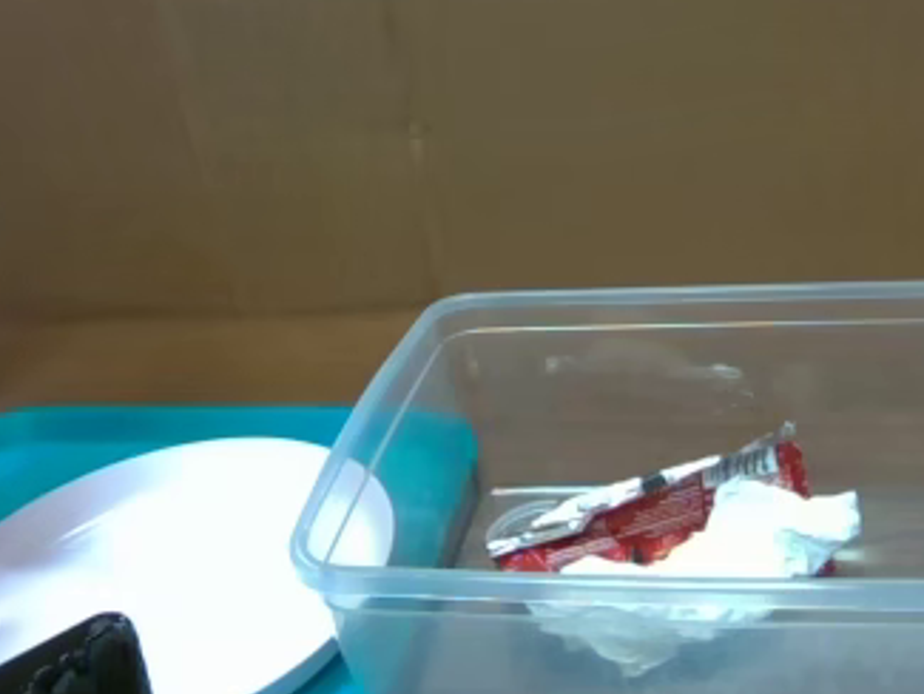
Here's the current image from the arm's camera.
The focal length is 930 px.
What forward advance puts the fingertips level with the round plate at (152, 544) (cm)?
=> 26.0 cm.
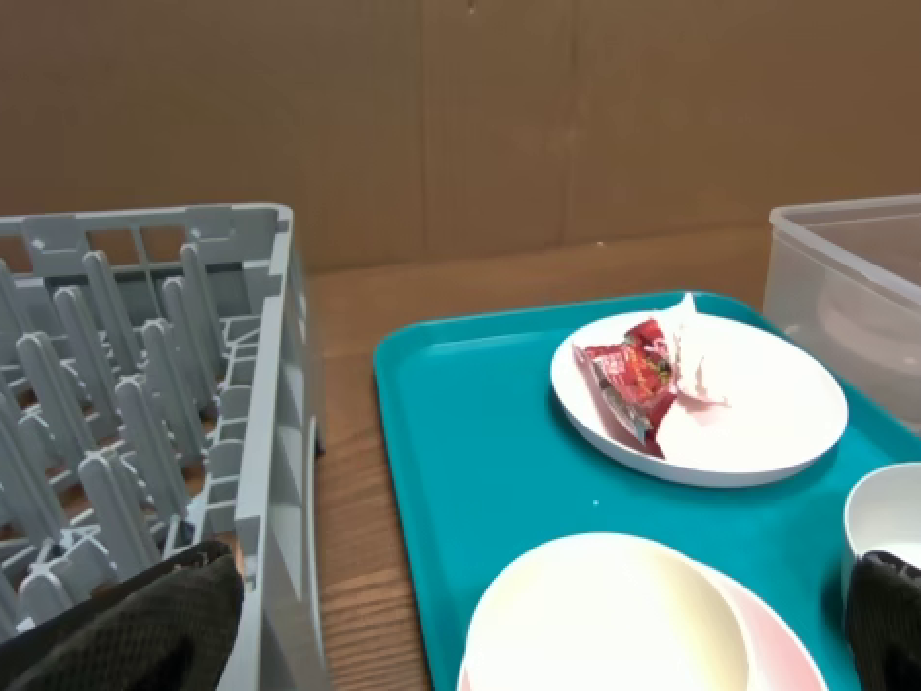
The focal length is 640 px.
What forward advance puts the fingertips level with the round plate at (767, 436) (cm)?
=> 25.2 cm.
